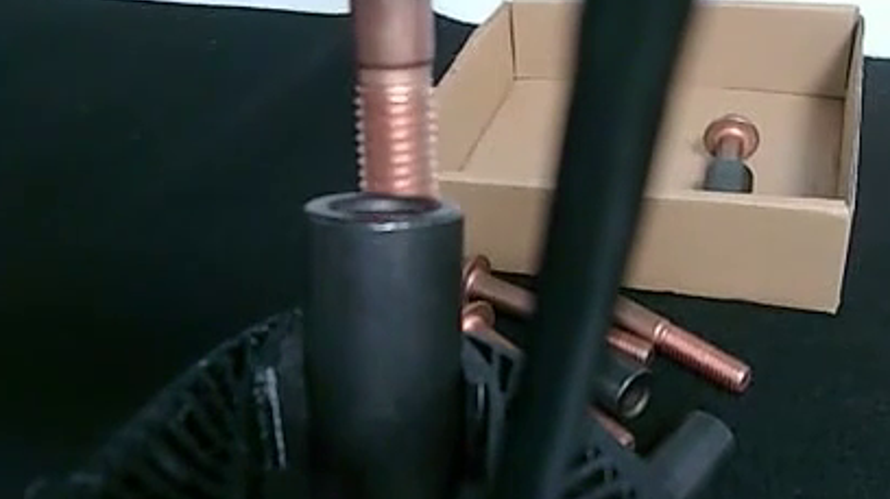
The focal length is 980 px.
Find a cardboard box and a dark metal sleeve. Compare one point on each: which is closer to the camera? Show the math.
Cardboard box: at (768, 62), depth: about 40.2 cm
Dark metal sleeve: at (387, 399), depth: about 10.7 cm
Compare the depths: 10.7 < 40.2
Closer to the camera: dark metal sleeve
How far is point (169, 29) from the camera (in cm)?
57.0
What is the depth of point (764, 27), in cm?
39.6
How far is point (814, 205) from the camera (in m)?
0.28
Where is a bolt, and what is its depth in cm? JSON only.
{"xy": [729, 138], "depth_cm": 36.1}
